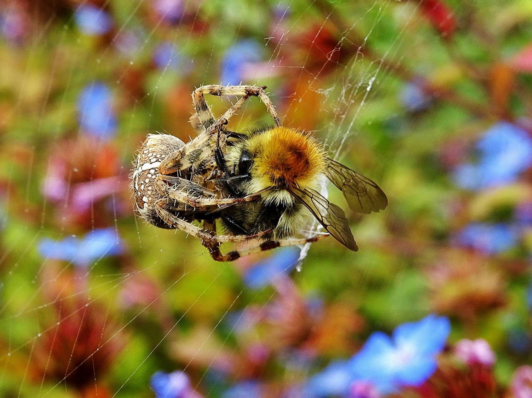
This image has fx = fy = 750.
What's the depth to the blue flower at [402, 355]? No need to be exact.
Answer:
Somewhere near 12 cm.
